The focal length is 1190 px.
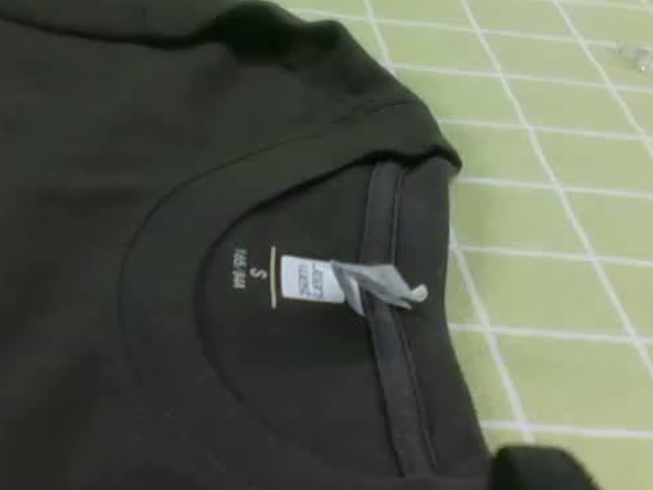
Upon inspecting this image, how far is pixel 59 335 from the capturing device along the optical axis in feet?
1.057

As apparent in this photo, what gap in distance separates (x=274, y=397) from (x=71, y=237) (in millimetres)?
104

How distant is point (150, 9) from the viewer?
45.9 cm

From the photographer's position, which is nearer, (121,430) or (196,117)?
(121,430)

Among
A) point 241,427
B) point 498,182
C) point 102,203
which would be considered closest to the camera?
point 241,427

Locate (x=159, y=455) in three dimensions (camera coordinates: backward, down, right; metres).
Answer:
(-0.284, 0.050, -0.040)

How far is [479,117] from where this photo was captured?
465 mm

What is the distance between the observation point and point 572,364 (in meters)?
0.362

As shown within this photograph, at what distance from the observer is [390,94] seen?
411 mm

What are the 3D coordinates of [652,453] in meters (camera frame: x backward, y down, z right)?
(-0.339, 0.058, 0.090)

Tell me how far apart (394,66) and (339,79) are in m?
0.057

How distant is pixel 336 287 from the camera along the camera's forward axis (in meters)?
0.301

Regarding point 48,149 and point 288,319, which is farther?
point 48,149

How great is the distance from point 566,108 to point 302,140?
6.60 inches

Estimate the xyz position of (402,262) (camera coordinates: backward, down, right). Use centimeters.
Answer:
(-31.0, 0.5, 1.9)

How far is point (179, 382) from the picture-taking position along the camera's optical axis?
294mm

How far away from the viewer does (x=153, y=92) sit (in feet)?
1.395

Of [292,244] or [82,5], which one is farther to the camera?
[82,5]

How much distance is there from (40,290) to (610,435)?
0.544 ft

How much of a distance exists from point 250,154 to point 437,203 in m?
0.056

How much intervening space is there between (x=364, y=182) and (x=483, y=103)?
5.84 inches

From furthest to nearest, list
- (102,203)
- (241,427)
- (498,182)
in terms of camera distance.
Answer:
(498,182), (102,203), (241,427)

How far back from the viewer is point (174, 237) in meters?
0.318
